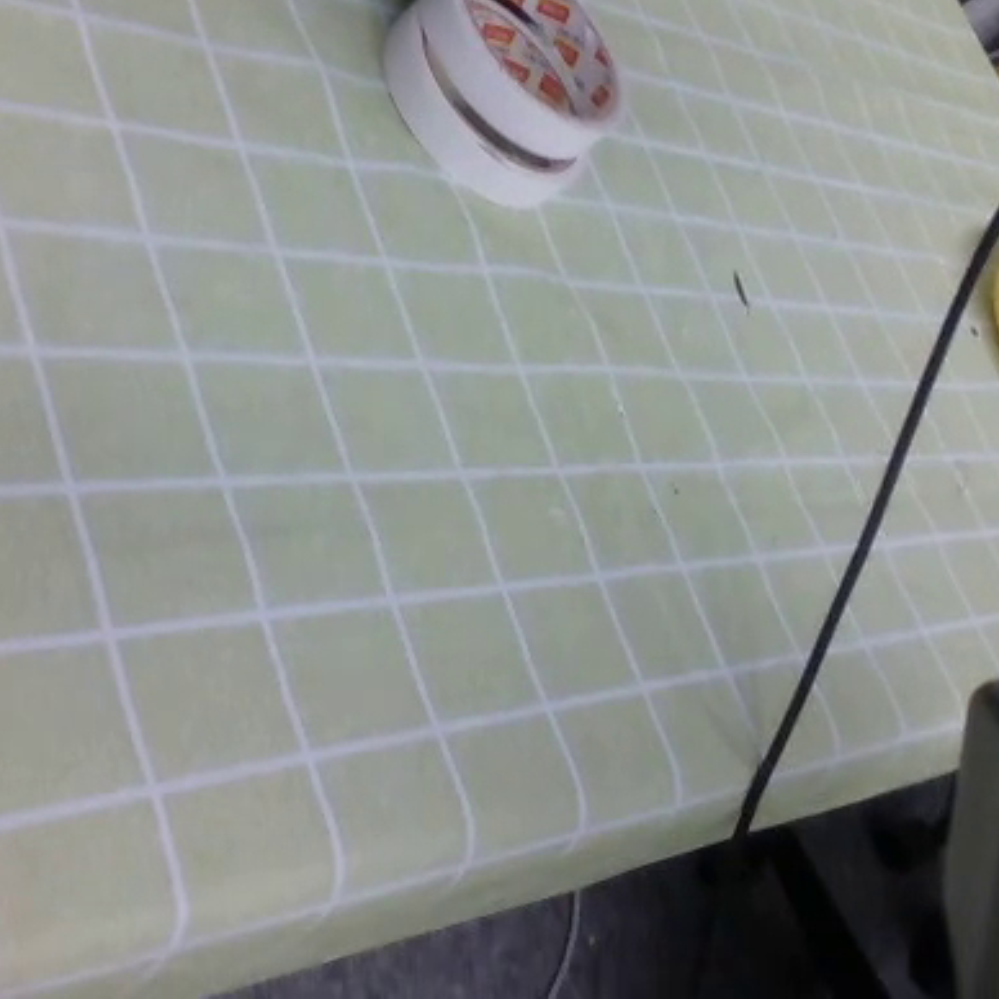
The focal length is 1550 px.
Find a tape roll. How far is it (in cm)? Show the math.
Location: (454, 142)
Edge pixels: (384, 48), (547, 198)
Size in pixels = √((547 − 384)² + (198 − 48)²) = 222 px
True size ≈ 8.4 cm
Distance = focal length × true size ÷ size in pixels = 1550 × 8.4 ÷ 222 = 58.6 cm
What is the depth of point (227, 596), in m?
0.41
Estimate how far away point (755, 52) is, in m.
0.84
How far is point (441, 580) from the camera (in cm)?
47.1
